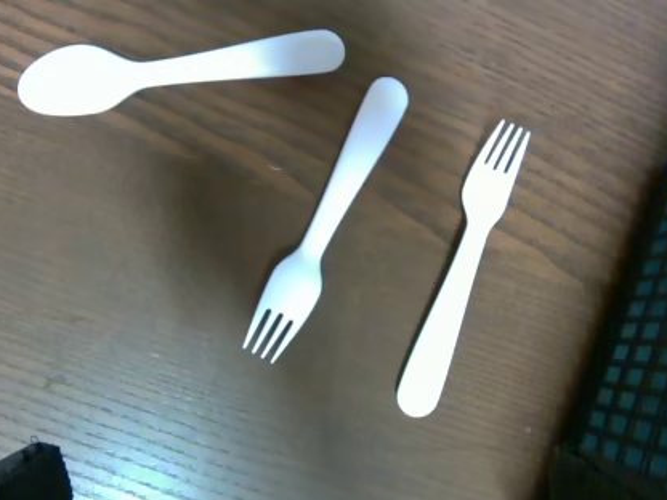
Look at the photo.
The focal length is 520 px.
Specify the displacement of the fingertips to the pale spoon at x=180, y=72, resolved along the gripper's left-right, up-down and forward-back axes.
61 millimetres to the left; 55 millimetres up; 207 millimetres forward
